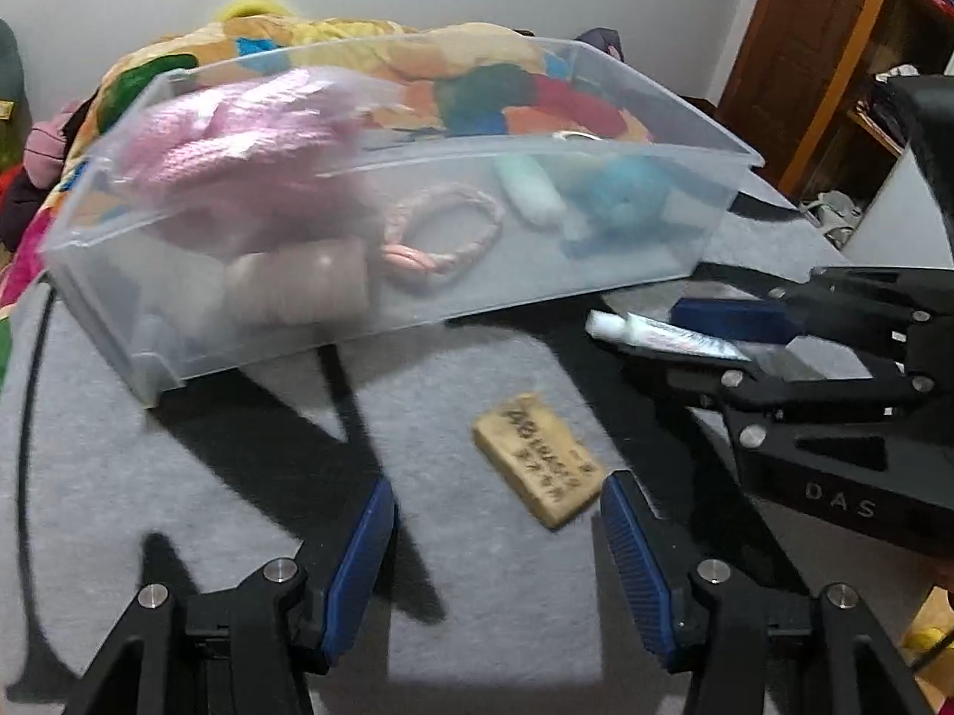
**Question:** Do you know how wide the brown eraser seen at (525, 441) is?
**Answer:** approx. 2.5 centimetres

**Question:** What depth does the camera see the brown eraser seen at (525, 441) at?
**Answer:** approx. 13.7 centimetres

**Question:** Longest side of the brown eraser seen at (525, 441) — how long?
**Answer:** approx. 4.0 centimetres

